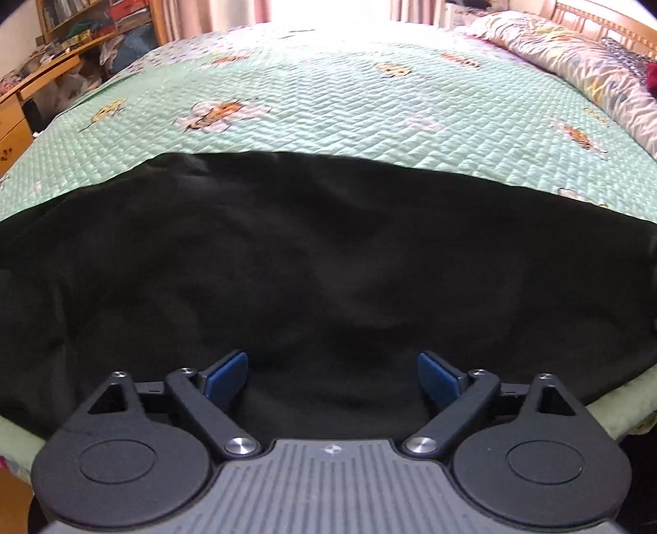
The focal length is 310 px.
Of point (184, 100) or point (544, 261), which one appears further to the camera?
point (184, 100)

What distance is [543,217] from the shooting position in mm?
209

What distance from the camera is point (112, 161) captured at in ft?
0.947

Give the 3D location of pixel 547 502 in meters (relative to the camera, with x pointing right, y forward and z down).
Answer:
(0.041, 0.036, 0.041)

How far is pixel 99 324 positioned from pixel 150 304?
0.045 m

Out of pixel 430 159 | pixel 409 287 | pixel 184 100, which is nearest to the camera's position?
pixel 409 287

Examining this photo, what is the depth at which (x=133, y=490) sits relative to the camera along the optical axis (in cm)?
3.9

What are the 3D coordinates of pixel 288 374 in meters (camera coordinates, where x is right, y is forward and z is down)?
(-0.022, 0.148, 0.045)

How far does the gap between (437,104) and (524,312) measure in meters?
0.328

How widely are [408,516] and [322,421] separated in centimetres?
9.7

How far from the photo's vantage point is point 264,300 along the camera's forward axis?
174 mm

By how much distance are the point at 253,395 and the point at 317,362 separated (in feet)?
0.120

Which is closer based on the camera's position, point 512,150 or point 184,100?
point 512,150

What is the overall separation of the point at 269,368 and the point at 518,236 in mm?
194

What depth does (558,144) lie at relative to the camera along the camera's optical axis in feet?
1.047

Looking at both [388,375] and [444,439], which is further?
[388,375]

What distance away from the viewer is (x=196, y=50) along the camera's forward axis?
769 mm

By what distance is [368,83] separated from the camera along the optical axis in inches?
15.64

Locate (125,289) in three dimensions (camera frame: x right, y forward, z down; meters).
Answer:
(-0.142, 0.176, 0.003)

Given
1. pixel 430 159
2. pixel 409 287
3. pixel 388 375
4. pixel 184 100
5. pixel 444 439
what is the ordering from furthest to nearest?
pixel 184 100 → pixel 430 159 → pixel 409 287 → pixel 388 375 → pixel 444 439

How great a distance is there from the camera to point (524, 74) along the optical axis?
1.992 ft

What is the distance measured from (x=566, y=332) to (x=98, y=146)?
1.922 feet

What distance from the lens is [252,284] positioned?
0.179m
